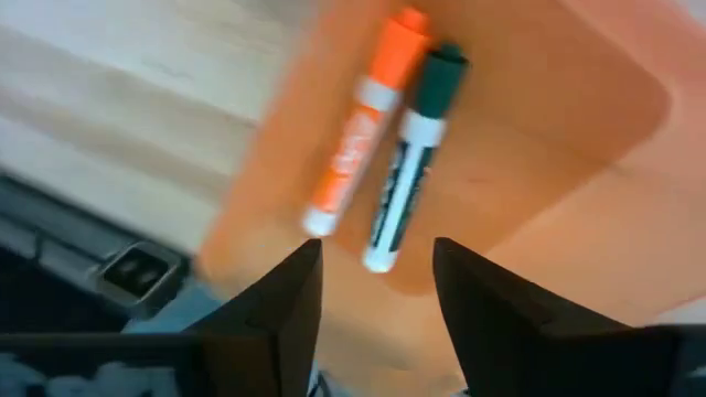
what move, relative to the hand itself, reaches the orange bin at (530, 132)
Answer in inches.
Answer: 2.6 in right, then 1.1 in up, then 2.2 in forward
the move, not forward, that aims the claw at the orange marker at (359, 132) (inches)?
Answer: 0.3 in left, then 1.0 in up
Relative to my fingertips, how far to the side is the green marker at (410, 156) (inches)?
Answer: 0.6 in right
